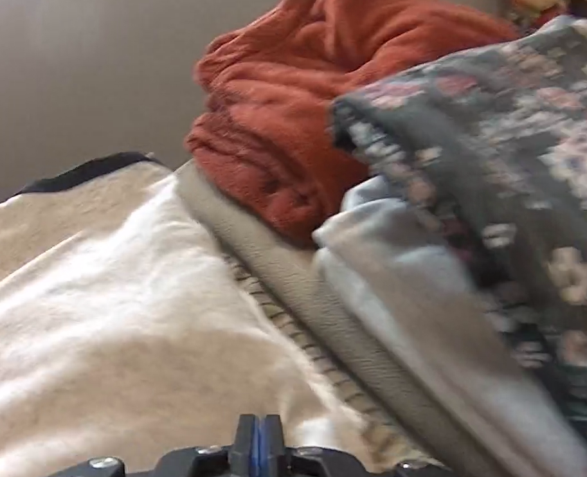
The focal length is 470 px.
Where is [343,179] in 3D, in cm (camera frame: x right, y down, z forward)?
(2.8, -3.3, 26.4)

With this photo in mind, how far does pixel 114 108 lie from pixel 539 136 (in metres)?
1.16

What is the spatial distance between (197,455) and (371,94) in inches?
5.80

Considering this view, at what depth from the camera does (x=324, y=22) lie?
355 millimetres

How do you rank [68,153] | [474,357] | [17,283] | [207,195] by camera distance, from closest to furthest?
[474,357]
[17,283]
[207,195]
[68,153]

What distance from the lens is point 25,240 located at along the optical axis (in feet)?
0.78

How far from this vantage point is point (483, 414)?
0.485 feet

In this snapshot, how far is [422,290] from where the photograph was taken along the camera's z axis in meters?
0.17

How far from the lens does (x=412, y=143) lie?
163 millimetres

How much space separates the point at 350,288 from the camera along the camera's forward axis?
200 millimetres

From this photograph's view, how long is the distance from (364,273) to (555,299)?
8.6 centimetres

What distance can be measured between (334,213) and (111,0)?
1.04 meters

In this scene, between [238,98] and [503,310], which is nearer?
[503,310]

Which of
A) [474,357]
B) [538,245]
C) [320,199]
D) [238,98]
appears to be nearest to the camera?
[538,245]

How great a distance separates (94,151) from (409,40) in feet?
3.44

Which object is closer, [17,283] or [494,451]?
[494,451]

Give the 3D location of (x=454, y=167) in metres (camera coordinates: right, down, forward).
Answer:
(0.053, -0.024, 0.152)

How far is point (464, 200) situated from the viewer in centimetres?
14.5

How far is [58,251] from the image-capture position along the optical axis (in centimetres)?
22.3

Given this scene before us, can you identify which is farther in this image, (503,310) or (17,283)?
(17,283)

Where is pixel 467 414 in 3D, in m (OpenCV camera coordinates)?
(0.062, 0.060, 0.153)

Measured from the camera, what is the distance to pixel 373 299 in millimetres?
190

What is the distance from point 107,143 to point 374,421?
3.796 feet
